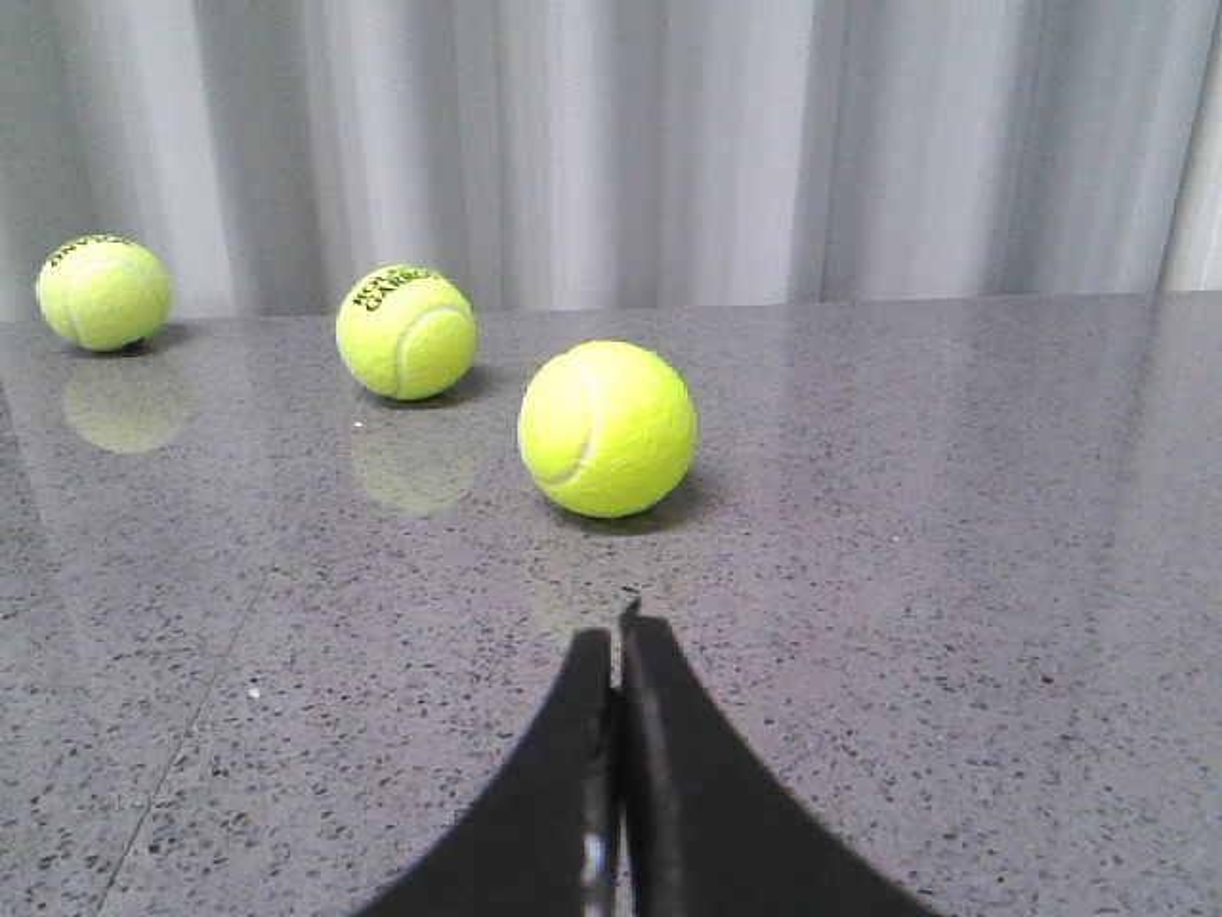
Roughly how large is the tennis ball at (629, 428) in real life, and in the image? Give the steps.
True size ≈ 6.5 cm
Edges: (518, 428), (695, 428)
Apparent size = 695 − 518 = 177 px
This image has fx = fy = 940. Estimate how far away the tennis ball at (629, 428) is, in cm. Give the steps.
Depth = focal length × true size ÷ apparent size = 940 × 6.5 ÷ 177 = 34.5 cm
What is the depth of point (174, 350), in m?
0.555
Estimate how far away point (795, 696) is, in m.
0.259
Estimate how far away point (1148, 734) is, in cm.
24.6
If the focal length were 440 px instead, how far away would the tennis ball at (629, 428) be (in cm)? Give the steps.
Depth = focal length × true size ÷ apparent size = 440 × 6.5 ÷ 177 = 16.2 cm
